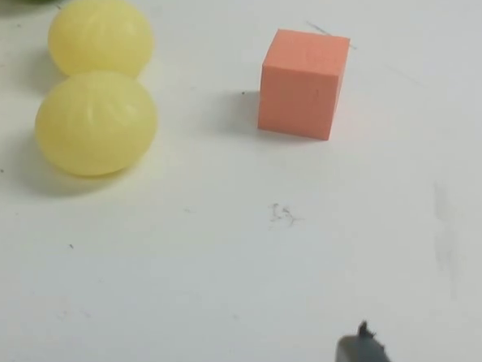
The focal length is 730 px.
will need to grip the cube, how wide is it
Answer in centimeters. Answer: About 3.6 centimeters
